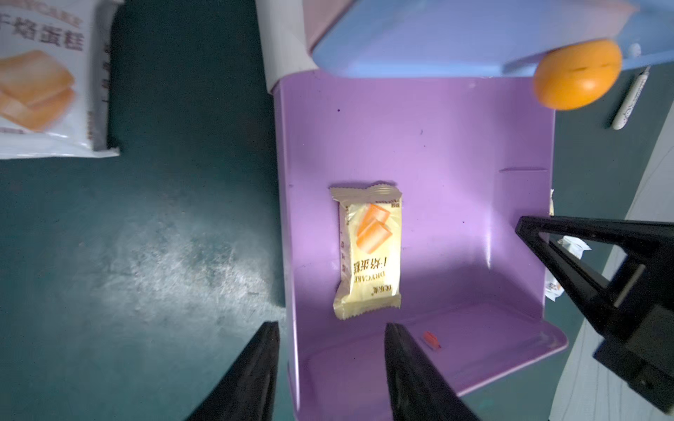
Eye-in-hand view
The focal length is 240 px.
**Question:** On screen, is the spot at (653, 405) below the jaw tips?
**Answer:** Yes.

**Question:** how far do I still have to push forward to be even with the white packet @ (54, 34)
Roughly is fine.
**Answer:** 6 cm in the pointing direction.

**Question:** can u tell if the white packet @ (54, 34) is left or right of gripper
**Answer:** Looks like left.

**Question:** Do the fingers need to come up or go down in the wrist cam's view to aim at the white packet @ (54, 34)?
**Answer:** Nudge it up.

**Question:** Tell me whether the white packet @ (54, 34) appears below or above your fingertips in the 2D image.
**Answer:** In the 2D image, the white packet @ (54, 34) is above the fingertips.

